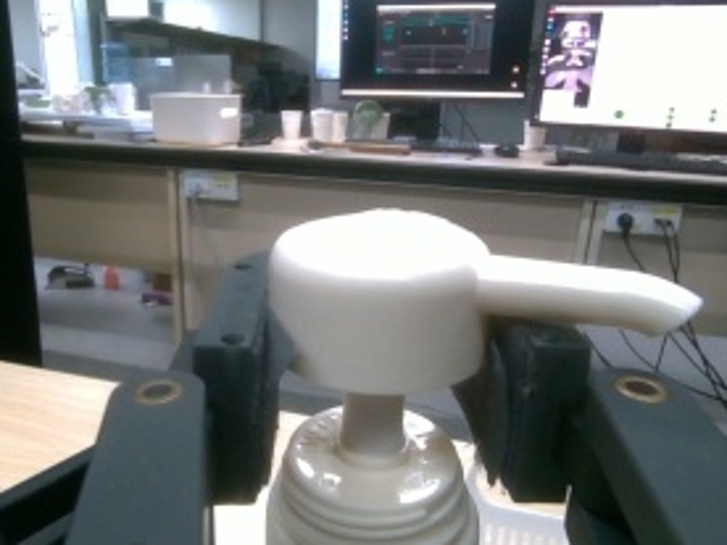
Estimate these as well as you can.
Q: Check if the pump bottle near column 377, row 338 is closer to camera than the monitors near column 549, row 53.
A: Yes.
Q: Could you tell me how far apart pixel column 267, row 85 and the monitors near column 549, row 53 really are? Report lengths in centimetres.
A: ~348.3 cm.
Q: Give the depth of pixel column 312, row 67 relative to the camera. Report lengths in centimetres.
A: ~456.7 cm.
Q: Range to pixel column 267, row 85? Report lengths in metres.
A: ~4.802 m.
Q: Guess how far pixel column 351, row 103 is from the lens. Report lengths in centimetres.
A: ~198.4 cm.
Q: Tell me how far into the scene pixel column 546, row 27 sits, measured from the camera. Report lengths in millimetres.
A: ~1728 mm.
